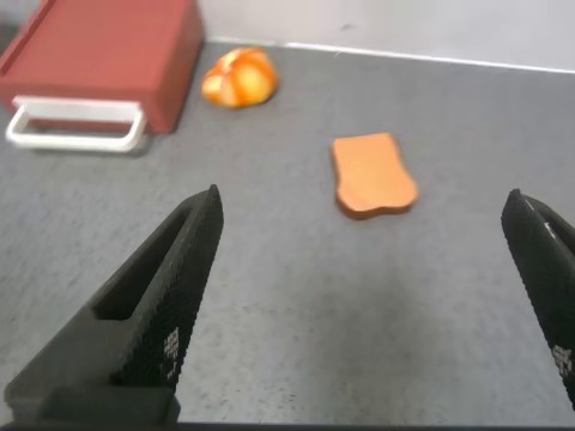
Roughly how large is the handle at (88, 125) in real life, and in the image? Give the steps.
True span ≈ 15.5 cm
Edges: (11, 121), (144, 128)
Span in pixels = √((144 − 11)² + (128 − 121)²) = 133 px
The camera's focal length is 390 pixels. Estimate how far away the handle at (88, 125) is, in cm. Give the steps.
Depth = focal length × true span / span in pixels = 390 × 15.5 / 133 = 45.5 cm
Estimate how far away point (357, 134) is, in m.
0.53
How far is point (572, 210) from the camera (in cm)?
48.2
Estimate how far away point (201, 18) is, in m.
0.60
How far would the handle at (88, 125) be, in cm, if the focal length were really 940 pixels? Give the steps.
Depth = focal length × true span / span in pixels = 940 × 15.5 / 133 = 109.5 cm
